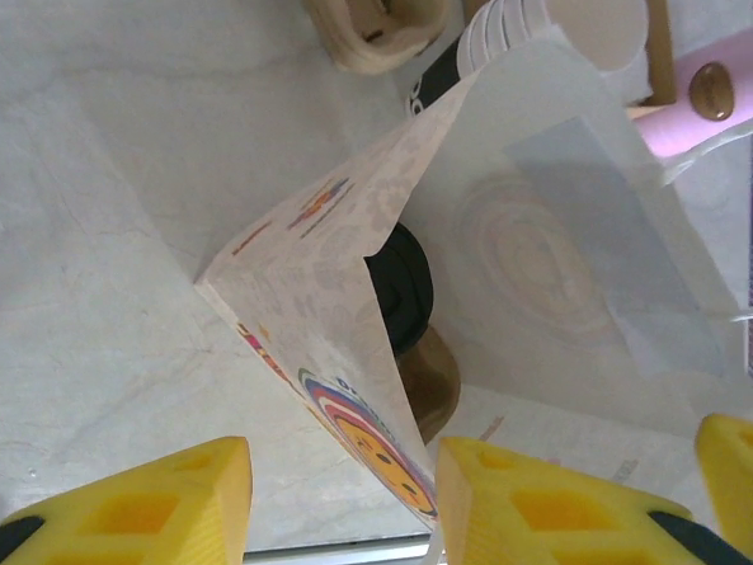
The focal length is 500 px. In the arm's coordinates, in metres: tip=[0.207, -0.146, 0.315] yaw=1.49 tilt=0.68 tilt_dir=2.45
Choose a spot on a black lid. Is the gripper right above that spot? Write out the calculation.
Black lid: at (399, 267)
Spot straight below the gripper: (168, 358)
Offset right in the image ≈ 0.105 m
Offset up in the image ≈ 0.056 m
Image right, in the arm's axes = (cos(yaw), sin(yaw)) = (cos(1.49), sin(1.49)) = (0.081, 0.997)
Image up, in the arm's axes = (-sin(yaw), cos(yaw)) = (-0.997, 0.081)
Move = offset right × image right + offset up × image up = 0.105 × (0.081, 0.997) + 0.056 × (-0.997, 0.081) = (-0.047, 0.109) m
New position = tip + move = (0.207, -0.146) + (-0.047, 0.109) = (0.160, -0.037) m
Length of the move = √((-0.047)² + 0.109²) = 0.119 m
Lined up (within 0.02 m)? 0.119 ≥ 0.02, so no
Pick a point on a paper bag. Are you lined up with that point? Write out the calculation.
Paper bag: at (584, 306)
Spot straight below the gripper: (168, 358)
Offset right in the image ≈ 0.171 m
Offset up in the image ≈ 0.032 m
Image right, in the arm's axes = (cos(yaw), sin(yaw)) = (cos(1.49), sin(1.49)) = (0.081, 0.997)
Image up, in the arm's axes = (-sin(yaw), cos(yaw)) = (-0.997, 0.081)
Move = offset right × image right + offset up × image up = 0.171 × (0.081, 0.997) + 0.032 × (-0.997, 0.081) = (-0.018, 0.173) m
New position = tip + move = (0.207, -0.146) + (-0.018, 0.173) = (0.189, 0.027) m
Length of the move = √((-0.018)² + 0.173²) = 0.174 m
Lined up (within 0.02 m)? 0.174 ≥ 0.02, so no
